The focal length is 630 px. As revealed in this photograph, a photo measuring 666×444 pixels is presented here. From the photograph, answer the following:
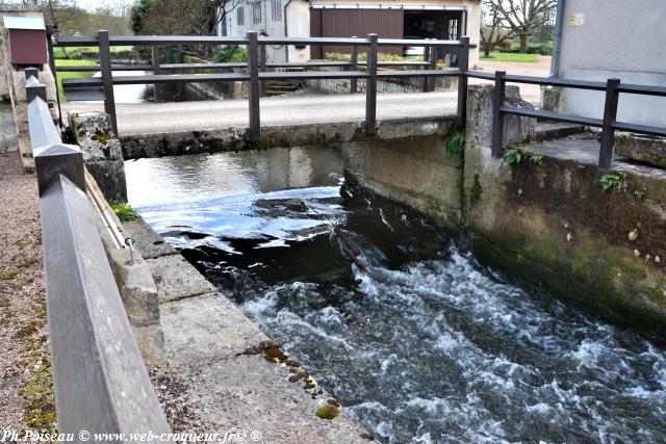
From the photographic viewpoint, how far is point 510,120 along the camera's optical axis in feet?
26.9

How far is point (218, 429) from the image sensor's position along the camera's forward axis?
2916 millimetres

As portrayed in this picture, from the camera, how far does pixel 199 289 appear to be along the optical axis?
15.1 ft

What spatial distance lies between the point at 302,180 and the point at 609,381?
9.16 metres

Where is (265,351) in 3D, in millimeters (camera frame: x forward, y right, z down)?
(3701, -393, 762)

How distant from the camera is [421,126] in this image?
8914 mm

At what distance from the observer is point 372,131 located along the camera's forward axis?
8.41 meters

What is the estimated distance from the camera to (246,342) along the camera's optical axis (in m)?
3.82

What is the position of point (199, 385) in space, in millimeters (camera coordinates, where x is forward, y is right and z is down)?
(3291, -697, 851)

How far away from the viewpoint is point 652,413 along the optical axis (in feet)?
17.3

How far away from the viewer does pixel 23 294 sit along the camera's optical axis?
12.0 feet

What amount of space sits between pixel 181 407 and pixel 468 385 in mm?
3261

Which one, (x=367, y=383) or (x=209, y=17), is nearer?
(x=367, y=383)

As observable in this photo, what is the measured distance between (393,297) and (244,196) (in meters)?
5.85

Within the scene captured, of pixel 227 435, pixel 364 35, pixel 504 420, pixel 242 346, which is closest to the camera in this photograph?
pixel 227 435

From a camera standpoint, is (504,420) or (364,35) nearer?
(504,420)

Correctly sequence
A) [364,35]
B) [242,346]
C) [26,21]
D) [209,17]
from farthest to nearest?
[209,17] > [364,35] > [26,21] > [242,346]

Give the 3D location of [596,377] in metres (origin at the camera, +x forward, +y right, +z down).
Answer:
(5.83, 2.44, 1.44)

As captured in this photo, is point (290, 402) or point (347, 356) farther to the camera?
point (347, 356)

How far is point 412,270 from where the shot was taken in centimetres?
862

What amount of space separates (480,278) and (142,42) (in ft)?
16.6

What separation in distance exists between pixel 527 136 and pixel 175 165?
32.2 feet

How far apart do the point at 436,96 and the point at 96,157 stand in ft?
24.2
